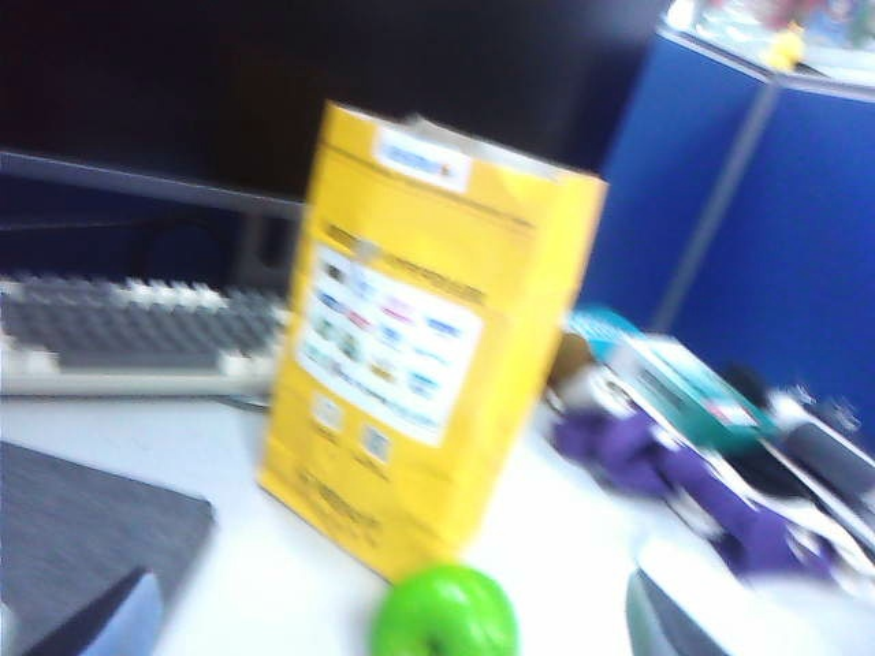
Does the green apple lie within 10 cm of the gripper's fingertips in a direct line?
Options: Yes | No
No
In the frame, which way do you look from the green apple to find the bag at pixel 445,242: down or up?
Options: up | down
up
